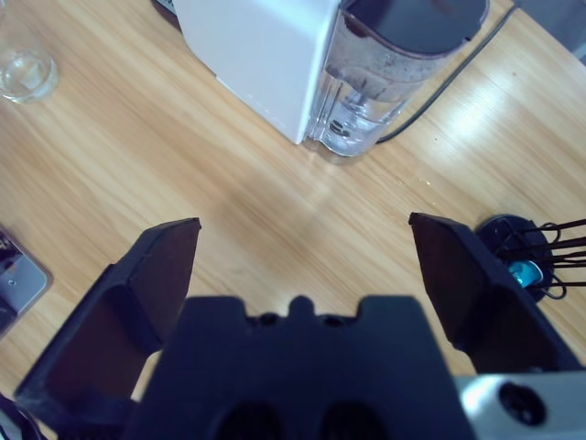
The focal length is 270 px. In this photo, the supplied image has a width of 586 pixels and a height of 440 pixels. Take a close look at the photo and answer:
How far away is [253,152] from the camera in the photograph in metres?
0.31

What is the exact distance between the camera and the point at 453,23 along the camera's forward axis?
6.39 inches

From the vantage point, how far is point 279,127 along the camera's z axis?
1.005ft

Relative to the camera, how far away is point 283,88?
0.24 m

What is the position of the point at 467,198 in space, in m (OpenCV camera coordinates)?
(0.205, -0.042, 0.333)

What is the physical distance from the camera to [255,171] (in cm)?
30.6

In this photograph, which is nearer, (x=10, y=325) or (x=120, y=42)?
(x=10, y=325)

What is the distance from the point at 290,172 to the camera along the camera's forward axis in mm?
311

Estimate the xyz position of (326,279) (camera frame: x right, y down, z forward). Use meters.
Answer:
(0.028, 0.050, 0.295)

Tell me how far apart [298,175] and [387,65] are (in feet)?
0.53

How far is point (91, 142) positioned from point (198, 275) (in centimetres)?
18.5

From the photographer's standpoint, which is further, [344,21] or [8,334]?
[8,334]

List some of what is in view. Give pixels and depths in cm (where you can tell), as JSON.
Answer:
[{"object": "black wire stand", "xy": [522, 252]}, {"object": "machine", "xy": [260, 50], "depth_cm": 22.2}]

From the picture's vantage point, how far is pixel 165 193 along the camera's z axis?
289mm

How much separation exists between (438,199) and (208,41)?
30.5 centimetres

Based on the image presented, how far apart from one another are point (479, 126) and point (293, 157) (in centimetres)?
25.0

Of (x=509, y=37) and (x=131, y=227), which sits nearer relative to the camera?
(x=131, y=227)

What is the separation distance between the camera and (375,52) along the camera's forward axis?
16.2 cm
